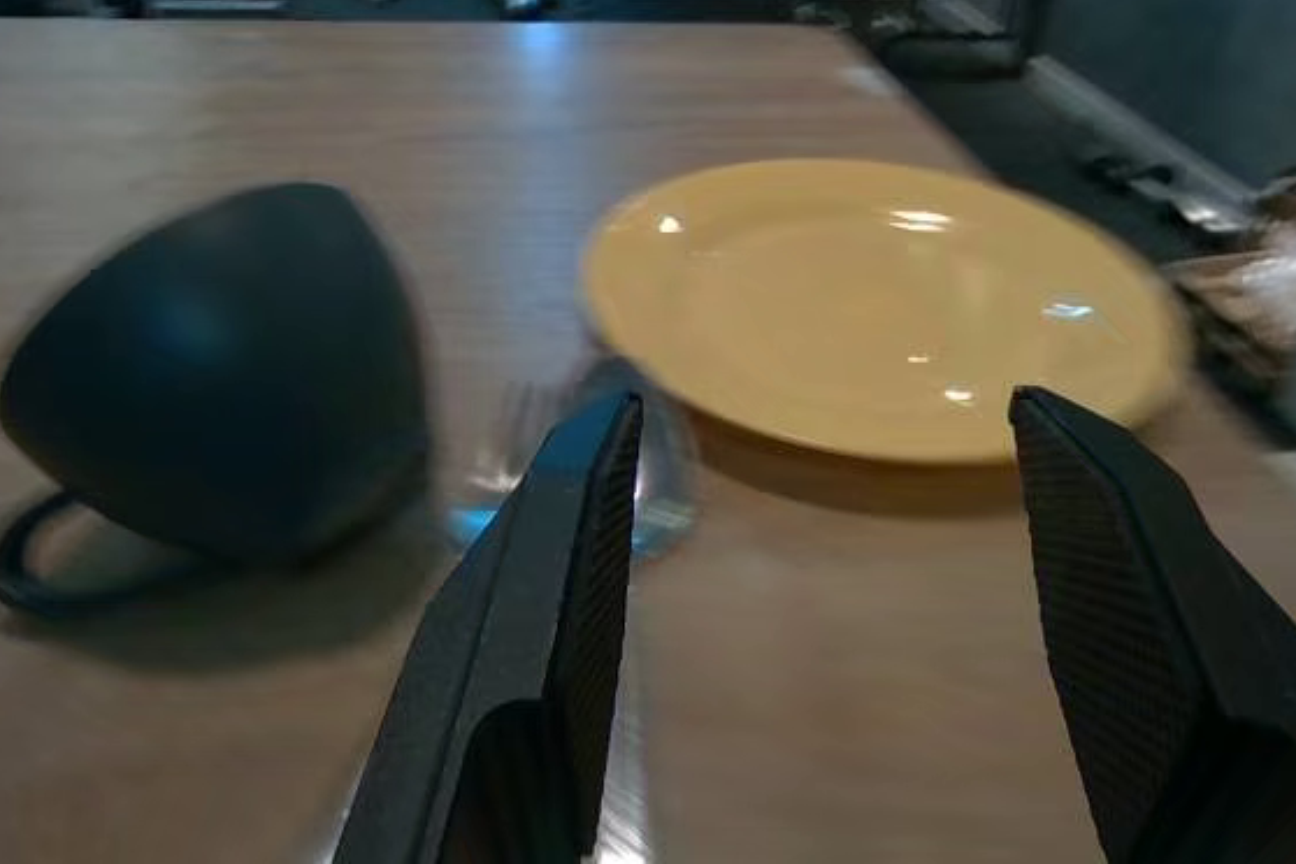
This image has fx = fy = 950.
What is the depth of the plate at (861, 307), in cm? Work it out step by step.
Physical size: about 20.6 cm
Edge pixels: (584, 259), (1188, 364)
Apparent size = sqrt((1188 - 584)^2 + (364 - 259)^2) = 613 px
Distance from the camera = focal length * physical size / apparent size = 950 * 20.6 / 613 = 31.9 cm
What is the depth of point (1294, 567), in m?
0.244
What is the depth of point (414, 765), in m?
0.064
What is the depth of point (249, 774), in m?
0.184
